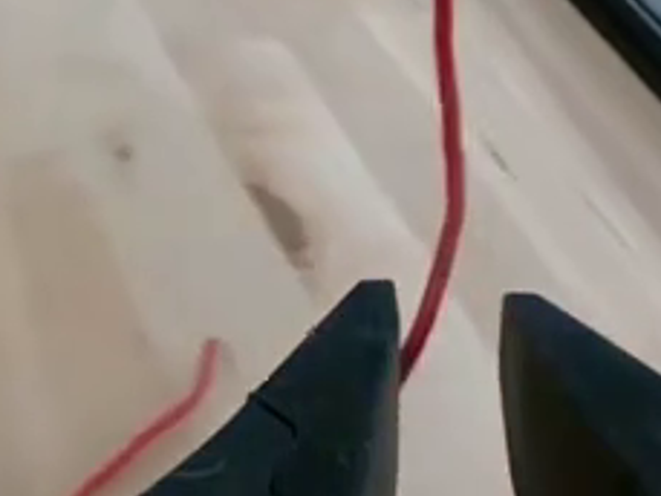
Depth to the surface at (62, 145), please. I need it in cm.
Around 22.5 cm.
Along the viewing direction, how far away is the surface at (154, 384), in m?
Around 0.195 m.
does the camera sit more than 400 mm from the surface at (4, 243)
No.
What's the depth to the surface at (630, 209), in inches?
Around 12.9 in.
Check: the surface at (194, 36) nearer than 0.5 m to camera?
Yes.
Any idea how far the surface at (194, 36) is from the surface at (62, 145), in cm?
Around 6.9 cm.
